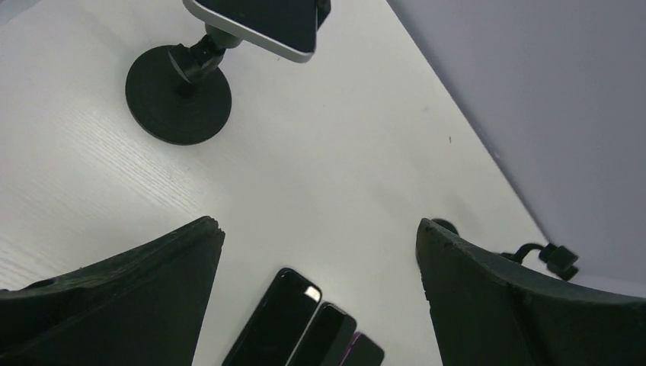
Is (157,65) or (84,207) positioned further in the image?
(157,65)

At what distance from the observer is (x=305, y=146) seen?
470 millimetres

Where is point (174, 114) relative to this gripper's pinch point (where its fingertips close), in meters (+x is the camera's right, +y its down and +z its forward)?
(-0.164, -0.096, 0.213)

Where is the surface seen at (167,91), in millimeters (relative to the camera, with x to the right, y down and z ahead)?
(-175, -105, 359)

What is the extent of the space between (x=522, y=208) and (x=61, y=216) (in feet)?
2.837

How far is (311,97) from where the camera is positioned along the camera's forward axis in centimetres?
47.9

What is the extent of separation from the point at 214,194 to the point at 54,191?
0.152 metres

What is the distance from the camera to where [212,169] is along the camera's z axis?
0.399m

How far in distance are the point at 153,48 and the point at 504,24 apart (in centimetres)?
50.2

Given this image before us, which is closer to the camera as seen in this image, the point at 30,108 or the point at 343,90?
the point at 30,108

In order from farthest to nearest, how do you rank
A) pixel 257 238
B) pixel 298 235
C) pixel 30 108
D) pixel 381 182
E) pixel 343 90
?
1. pixel 381 182
2. pixel 343 90
3. pixel 298 235
4. pixel 257 238
5. pixel 30 108

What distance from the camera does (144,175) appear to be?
1.178ft

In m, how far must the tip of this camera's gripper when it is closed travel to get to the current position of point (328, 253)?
0.343

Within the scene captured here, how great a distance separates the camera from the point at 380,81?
553 millimetres

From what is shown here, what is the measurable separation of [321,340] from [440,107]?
467 millimetres

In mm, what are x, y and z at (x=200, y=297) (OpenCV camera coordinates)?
(-48, 42, 125)

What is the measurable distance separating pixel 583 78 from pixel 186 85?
1.896ft

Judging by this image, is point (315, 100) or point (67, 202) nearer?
point (67, 202)

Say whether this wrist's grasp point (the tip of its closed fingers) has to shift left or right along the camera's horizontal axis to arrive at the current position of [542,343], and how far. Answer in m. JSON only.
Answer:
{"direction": "right", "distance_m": 0.044}

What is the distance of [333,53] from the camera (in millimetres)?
502

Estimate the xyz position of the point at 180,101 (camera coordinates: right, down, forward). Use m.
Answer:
(-0.164, -0.095, 0.365)

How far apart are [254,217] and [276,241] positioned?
1.76 inches

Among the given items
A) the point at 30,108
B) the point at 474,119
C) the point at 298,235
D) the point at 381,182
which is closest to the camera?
the point at 30,108

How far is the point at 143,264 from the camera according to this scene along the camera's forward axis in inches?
3.57

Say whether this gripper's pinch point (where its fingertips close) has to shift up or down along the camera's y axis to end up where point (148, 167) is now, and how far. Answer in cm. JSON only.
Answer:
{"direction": "up", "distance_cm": 3.8}

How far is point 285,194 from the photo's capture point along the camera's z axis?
1.476 feet

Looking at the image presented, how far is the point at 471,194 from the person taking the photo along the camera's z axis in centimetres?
67.9
